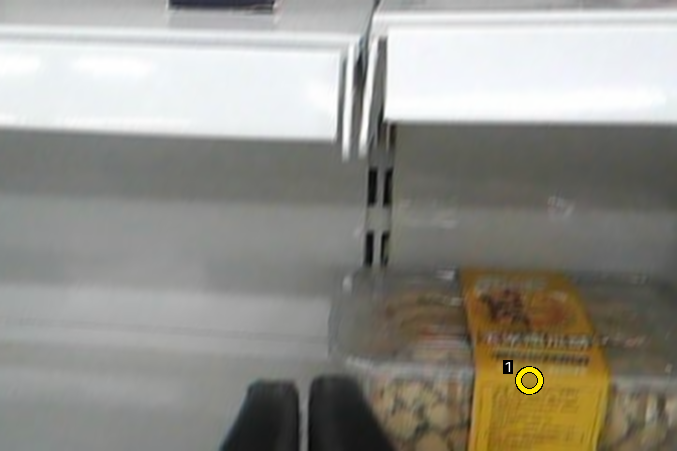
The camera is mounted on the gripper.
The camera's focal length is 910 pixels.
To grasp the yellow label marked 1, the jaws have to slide right.
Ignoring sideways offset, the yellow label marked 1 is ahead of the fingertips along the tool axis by 343 mm.
